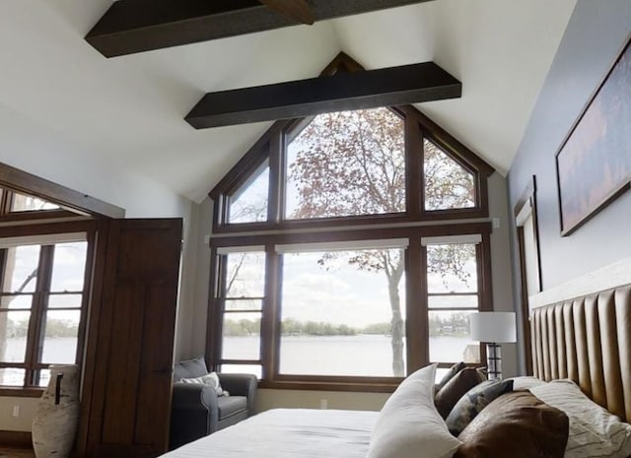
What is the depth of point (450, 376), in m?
2.918
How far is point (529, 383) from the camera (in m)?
2.568
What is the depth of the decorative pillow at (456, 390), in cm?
257.2
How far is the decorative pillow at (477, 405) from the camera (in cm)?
200.2
